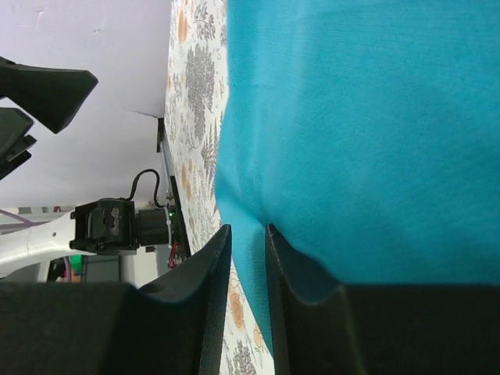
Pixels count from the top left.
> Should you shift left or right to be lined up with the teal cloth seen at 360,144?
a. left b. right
b. right
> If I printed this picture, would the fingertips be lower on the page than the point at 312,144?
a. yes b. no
a. yes
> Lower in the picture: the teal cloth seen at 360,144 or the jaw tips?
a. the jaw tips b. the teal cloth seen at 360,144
a. the jaw tips
